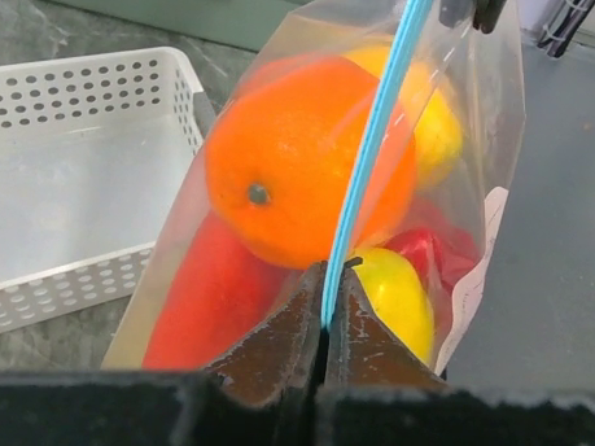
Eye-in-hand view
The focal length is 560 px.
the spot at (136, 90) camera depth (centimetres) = 56
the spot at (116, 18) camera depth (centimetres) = 67
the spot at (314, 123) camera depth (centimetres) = 17
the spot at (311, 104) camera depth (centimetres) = 17
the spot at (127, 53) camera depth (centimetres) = 53
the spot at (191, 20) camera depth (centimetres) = 65
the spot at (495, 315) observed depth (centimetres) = 53
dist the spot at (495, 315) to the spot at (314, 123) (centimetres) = 42
